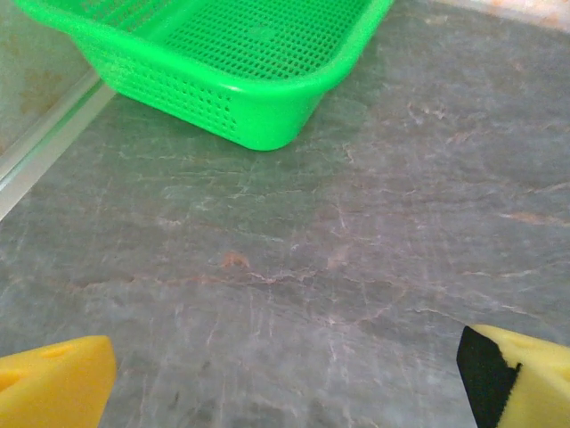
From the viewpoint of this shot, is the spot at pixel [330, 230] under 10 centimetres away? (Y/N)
N
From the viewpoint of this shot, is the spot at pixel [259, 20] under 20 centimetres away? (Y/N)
N
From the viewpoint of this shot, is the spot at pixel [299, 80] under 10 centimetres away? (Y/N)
N
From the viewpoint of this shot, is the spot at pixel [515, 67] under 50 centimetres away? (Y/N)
Y
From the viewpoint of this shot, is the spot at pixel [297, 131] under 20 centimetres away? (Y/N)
N
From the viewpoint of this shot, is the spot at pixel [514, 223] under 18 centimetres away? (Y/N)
N
